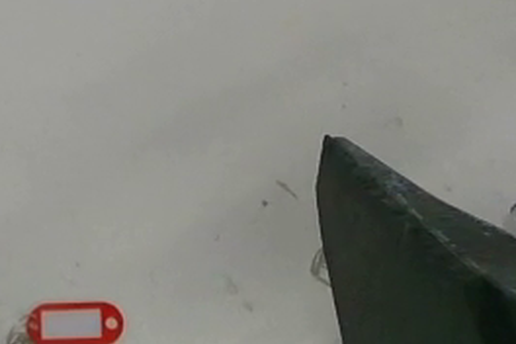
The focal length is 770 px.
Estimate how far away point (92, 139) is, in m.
0.45
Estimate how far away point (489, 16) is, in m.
0.53
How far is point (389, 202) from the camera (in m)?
0.11
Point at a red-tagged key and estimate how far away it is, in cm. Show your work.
Location: (57, 323)
Edge pixels: (26, 324), (122, 324)
Size in the image = 122 - 26 = 96 px
True size ≈ 4.8 cm
Depth = focal length × true size / size in the image = 770 × 4.8 / 96 = 38.5 cm
